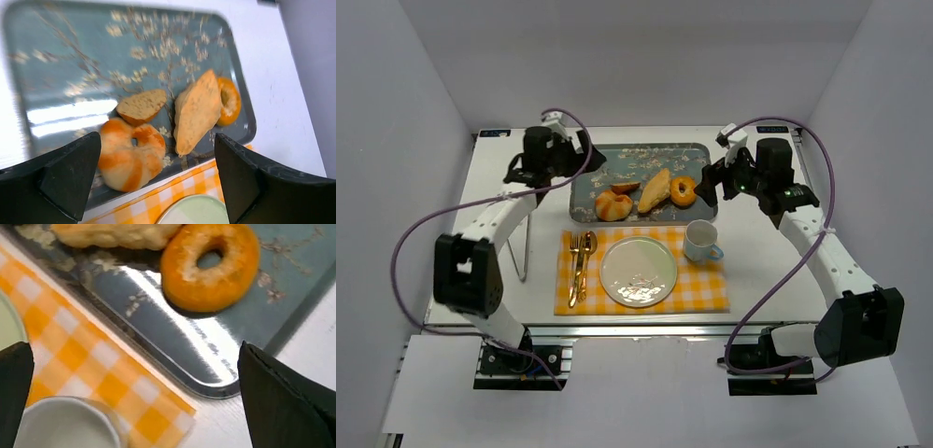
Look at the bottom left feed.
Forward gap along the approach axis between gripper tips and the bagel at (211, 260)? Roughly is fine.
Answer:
Approximately 0.20m.
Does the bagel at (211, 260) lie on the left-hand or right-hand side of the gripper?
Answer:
The bagel at (211, 260)? right.
